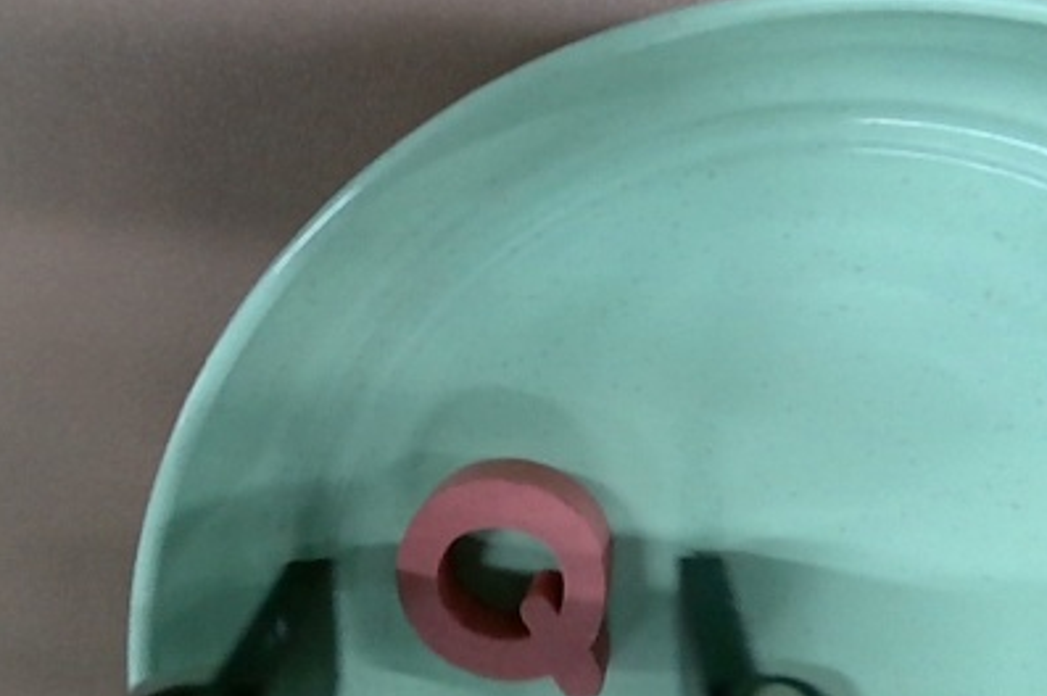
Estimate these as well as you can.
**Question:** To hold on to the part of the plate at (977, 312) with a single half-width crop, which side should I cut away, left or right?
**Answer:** left

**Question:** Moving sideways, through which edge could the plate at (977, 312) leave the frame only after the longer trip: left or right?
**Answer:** left

